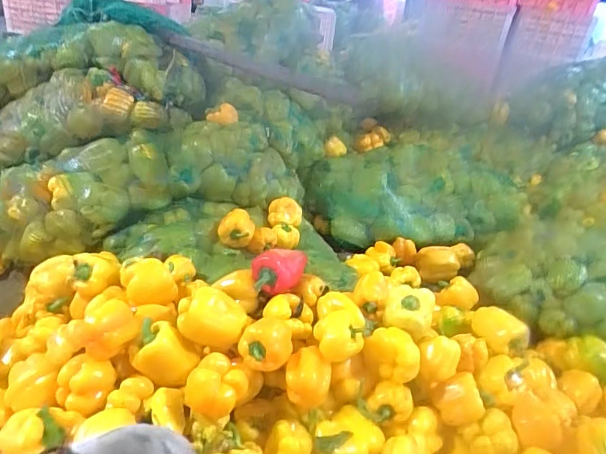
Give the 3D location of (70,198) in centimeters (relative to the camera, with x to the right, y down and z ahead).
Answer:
(-54.3, -6.6, 104.0)

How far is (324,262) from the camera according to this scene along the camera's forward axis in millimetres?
1057

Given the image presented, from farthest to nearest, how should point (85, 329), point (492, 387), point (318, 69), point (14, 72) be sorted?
point (318, 69) → point (14, 72) → point (492, 387) → point (85, 329)

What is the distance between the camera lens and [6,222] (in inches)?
40.37

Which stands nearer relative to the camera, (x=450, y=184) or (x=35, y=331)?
(x=35, y=331)

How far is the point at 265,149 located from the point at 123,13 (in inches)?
25.58

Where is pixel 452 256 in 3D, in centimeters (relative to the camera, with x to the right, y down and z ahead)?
(41.6, 8.1, 124.0)

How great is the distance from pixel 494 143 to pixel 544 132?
0.23m

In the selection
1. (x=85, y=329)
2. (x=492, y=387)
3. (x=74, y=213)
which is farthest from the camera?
(x=74, y=213)

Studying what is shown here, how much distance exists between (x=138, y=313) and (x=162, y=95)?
2.455 ft

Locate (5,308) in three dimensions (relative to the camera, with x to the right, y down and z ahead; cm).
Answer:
(-69.2, 18.8, 103.3)

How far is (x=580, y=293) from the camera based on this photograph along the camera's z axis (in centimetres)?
101.4

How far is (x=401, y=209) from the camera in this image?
1.33 metres

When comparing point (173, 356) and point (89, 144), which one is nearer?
point (173, 356)

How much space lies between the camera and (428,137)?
1.81 metres

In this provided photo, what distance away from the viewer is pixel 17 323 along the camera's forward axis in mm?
852

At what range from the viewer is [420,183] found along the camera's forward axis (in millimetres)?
1412

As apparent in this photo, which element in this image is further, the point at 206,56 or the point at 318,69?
the point at 318,69

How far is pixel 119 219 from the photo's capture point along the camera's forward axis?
1074 mm

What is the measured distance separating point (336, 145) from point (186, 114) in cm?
51.6

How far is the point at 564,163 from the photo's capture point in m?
1.54

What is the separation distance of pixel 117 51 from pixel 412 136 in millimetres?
1105

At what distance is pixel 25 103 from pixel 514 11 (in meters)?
2.36
